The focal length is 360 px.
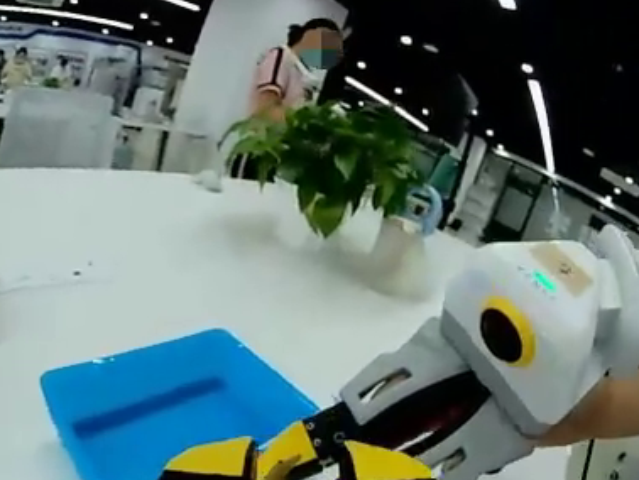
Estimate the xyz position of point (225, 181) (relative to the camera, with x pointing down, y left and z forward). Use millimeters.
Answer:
(-197, 310, 1149)

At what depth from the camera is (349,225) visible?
1101 mm

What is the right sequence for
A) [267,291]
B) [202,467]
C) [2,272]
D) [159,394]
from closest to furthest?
[202,467]
[159,394]
[2,272]
[267,291]

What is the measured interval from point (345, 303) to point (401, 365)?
0.41 m

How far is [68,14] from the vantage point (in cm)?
333.5

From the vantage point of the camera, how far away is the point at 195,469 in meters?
0.07

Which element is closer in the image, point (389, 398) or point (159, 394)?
point (389, 398)

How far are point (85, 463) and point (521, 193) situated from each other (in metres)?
5.50

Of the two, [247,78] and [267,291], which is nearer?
[267,291]

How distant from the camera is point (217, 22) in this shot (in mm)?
3140

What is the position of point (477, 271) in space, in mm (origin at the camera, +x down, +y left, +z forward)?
(11, -59, 124)

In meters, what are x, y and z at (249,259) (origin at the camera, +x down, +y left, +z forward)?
(0.033, 0.122, 0.611)

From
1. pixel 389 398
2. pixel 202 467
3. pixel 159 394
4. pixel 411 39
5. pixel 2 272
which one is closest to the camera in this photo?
pixel 202 467

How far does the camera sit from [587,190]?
413.7 centimetres

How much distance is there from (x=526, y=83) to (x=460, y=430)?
446.3 centimetres

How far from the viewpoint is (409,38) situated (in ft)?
11.88

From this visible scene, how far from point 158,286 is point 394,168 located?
460mm

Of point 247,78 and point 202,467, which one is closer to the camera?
point 202,467

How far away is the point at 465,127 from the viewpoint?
6.359ft

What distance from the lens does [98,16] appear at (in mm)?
3642

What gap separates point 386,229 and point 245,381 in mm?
429

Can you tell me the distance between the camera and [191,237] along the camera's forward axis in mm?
615

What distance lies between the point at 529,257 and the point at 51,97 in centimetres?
165.6
